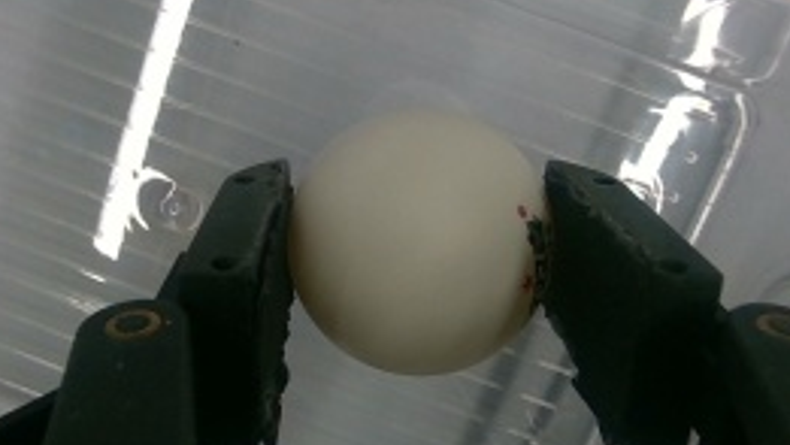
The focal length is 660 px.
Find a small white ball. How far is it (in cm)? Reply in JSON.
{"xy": [416, 243], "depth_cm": 7.7}
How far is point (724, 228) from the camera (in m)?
0.169
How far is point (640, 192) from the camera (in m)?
0.166
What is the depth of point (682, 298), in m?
0.062
